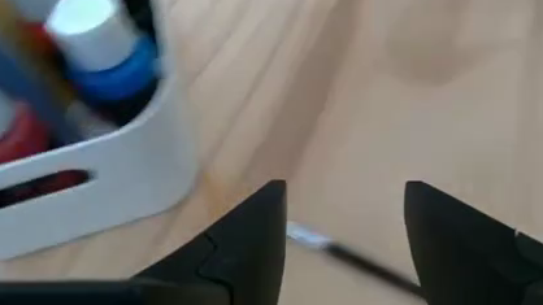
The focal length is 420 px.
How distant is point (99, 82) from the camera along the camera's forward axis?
0.600 ft

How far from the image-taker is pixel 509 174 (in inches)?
8.59

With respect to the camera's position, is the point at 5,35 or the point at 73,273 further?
the point at 73,273

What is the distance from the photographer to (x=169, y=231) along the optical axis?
227mm

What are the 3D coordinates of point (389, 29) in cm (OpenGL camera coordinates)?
(8.3, 8.7, -28.5)

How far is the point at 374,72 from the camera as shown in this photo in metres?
0.27

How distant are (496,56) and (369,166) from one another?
121mm

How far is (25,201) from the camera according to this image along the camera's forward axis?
0.610 ft

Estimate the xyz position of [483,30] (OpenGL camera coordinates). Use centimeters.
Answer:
(14.7, 8.4, -27.4)

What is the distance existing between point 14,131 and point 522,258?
17.6cm

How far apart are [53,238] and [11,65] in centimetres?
8.7

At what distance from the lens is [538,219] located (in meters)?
0.20

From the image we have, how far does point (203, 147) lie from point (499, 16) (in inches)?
8.80

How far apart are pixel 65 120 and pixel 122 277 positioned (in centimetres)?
8.1

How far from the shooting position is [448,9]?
288mm

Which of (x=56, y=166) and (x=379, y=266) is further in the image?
(x=379, y=266)

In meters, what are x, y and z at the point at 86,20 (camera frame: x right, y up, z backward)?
(-0.072, 0.052, -0.167)

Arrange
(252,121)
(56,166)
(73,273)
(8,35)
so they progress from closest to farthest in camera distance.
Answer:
1. (56,166)
2. (8,35)
3. (73,273)
4. (252,121)

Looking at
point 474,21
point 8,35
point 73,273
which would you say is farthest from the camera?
point 474,21

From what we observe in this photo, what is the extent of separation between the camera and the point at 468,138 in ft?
0.76

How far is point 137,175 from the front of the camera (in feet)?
0.64

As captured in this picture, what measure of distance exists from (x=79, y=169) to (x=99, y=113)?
0.093 feet

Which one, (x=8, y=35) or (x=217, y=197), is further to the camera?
(x=217, y=197)
